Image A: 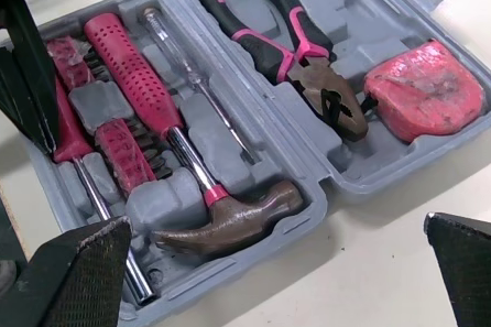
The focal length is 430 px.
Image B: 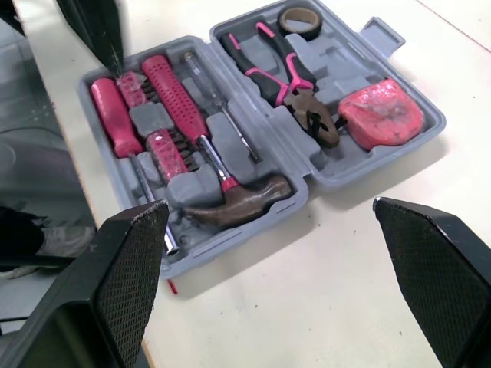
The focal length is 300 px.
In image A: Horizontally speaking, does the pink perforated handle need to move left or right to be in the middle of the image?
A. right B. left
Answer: A
